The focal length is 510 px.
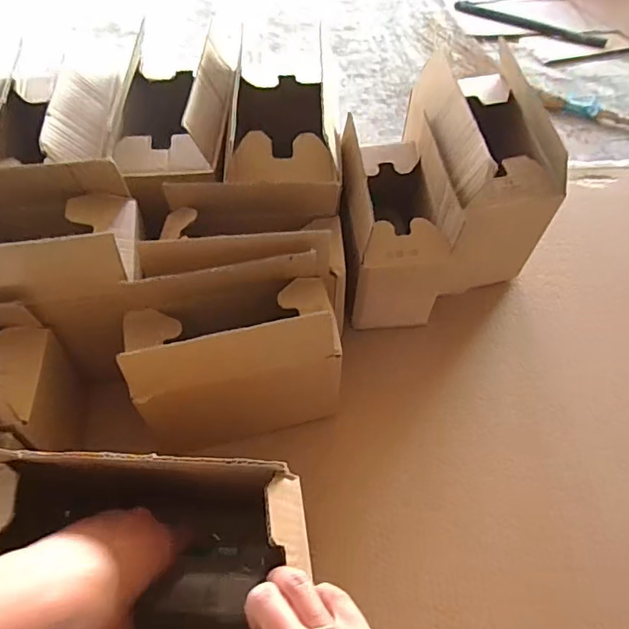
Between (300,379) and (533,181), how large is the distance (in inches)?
13.55

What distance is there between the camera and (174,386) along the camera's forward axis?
0.480m

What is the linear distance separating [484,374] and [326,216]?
0.271 meters

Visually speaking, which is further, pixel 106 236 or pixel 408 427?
pixel 408 427

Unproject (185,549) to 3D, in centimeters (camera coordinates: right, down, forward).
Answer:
(-9.0, 16.6, 35.7)

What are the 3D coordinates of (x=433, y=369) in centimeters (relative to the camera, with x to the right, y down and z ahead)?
(14.6, 6.8, 62.1)

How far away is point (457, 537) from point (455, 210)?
13.42 inches

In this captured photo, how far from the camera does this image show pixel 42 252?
43.9 cm

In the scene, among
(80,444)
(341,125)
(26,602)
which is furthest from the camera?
(341,125)

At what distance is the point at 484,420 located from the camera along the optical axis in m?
0.589

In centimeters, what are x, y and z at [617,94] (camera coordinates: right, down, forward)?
(138.9, -100.4, 235.8)

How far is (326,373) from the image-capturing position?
518 millimetres

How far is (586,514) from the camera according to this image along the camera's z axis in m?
0.520

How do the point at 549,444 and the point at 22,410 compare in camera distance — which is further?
the point at 549,444

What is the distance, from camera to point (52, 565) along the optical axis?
0.269 metres

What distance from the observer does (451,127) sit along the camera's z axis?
0.586 m

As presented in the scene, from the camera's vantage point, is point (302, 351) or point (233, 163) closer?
point (302, 351)

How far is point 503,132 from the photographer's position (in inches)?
25.68

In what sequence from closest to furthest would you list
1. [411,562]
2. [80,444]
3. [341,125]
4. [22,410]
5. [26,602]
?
1. [26,602]
2. [22,410]
3. [411,562]
4. [80,444]
5. [341,125]

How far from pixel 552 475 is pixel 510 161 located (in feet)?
1.177

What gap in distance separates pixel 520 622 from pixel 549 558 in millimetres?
69

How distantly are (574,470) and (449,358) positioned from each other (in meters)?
0.184

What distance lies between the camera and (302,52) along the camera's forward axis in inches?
98.58
